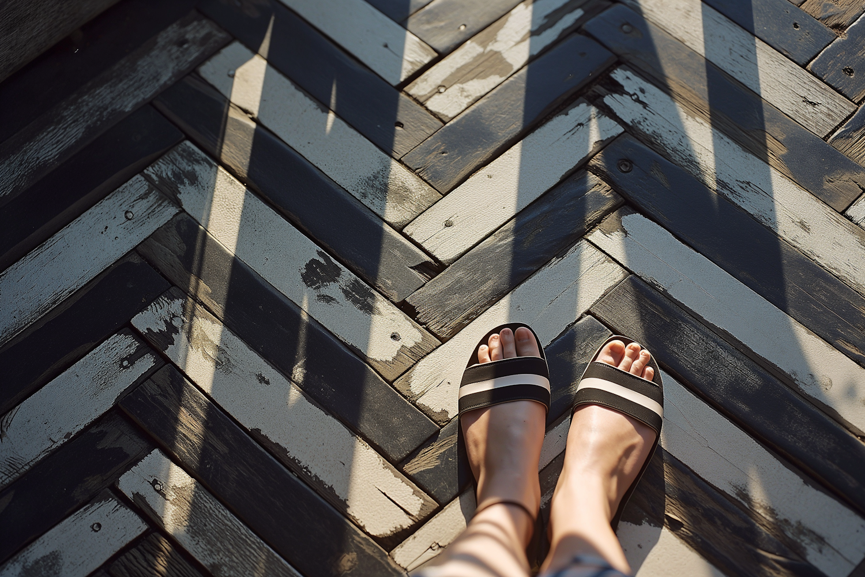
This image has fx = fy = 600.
Jaw opening for the wooden plank near x=285, y=420? Round it.
About 7 cm across.
Jaw opening for the dark painted plank near x=288, y=338? Round it.
About 7 cm across.
Jaw opening for the black and white sandal near x=624, y=400? Round it.
About 10 cm across.
Longest side of the wooden plank near x=285, y=420 — how long? Round it.
It's about 38 cm long.
How far is the wooden plank near x=285, y=420 from me, looking through this camera? Round it.
Close to 66 cm.
